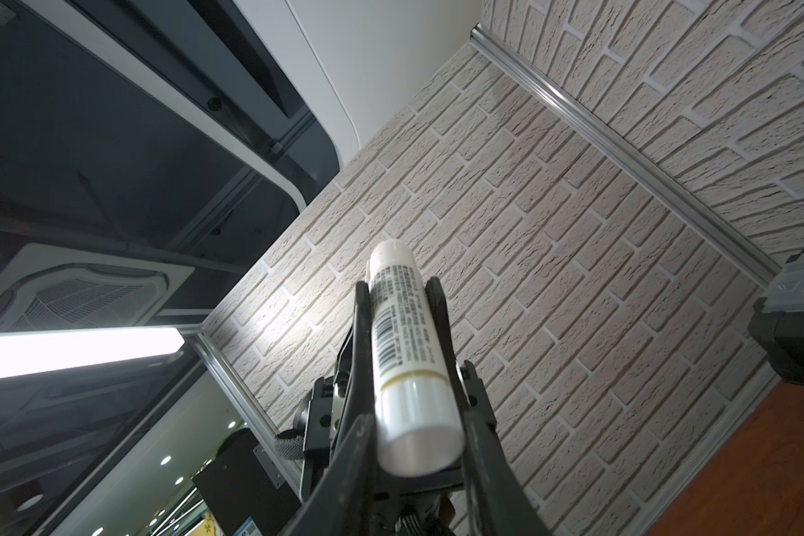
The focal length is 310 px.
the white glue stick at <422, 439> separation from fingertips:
1.0 cm
